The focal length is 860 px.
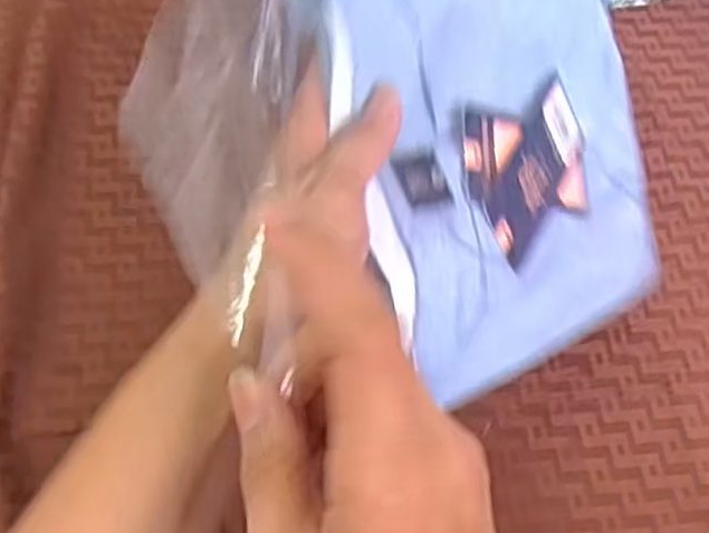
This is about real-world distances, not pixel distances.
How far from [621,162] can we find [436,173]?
0.179 m

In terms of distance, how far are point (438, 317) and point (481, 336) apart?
0.031m

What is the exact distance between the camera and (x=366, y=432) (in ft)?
0.699

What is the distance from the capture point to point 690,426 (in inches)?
19.24

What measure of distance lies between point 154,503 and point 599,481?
0.278 metres

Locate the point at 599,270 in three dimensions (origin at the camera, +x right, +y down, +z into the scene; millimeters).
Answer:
(131, 2, 456)

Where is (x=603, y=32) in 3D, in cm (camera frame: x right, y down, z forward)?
(14.6, -13.7, 49.7)

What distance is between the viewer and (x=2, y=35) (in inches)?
24.07

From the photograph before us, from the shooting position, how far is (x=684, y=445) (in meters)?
0.483

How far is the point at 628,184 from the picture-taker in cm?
50.0

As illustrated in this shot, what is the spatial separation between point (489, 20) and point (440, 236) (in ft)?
0.403

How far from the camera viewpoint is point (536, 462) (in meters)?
0.474

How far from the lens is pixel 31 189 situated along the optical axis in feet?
1.773

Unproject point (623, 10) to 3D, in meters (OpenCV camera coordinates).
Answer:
(0.207, -0.197, 0.652)

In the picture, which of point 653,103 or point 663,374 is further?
point 653,103

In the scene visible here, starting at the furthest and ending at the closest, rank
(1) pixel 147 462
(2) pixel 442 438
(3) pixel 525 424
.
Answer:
(3) pixel 525 424 → (1) pixel 147 462 → (2) pixel 442 438

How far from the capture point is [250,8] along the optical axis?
322mm

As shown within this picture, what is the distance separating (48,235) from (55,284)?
3.4 cm

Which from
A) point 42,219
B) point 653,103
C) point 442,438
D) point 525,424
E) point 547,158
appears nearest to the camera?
point 442,438

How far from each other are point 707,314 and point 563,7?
20.9cm

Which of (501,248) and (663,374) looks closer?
(501,248)

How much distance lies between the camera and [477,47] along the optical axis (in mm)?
402

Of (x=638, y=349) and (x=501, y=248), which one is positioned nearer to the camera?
(x=501, y=248)
